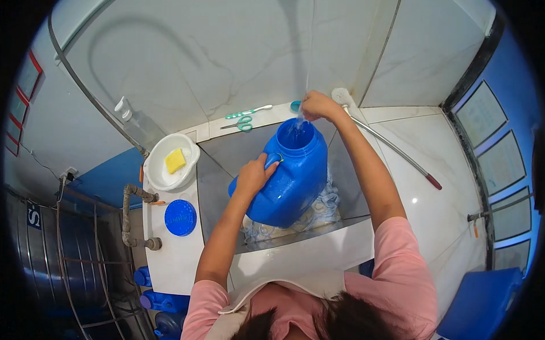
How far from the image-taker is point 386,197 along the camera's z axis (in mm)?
271

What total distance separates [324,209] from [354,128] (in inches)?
25.98

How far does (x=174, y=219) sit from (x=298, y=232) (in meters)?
0.591

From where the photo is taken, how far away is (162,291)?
0.400 meters

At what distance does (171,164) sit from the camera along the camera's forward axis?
557 millimetres

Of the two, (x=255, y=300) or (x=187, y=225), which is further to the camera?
(x=187, y=225)

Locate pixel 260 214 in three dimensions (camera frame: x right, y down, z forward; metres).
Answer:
(-0.033, 0.125, 0.484)

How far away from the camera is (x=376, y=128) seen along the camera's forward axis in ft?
1.927

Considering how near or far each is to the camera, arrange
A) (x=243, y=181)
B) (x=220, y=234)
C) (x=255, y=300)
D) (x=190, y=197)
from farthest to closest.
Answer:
(x=190, y=197) → (x=243, y=181) → (x=220, y=234) → (x=255, y=300)

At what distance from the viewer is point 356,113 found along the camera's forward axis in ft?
2.010

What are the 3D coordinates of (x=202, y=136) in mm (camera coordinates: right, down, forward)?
(-263, -126, 622)

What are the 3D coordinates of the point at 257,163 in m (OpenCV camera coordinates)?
(-0.036, -0.016, 0.436)

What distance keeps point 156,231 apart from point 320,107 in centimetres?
63.4

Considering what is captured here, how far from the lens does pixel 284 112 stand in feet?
2.075

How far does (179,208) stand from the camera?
50.0 cm

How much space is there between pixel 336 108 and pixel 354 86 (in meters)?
0.382

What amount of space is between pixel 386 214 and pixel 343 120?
191 mm

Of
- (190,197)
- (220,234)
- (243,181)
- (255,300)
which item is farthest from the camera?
(190,197)

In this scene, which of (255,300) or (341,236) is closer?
(255,300)

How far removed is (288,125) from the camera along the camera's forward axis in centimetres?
48.3

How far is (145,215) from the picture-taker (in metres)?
0.519

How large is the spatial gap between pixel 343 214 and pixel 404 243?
0.674 meters

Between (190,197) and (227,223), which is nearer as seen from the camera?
(227,223)
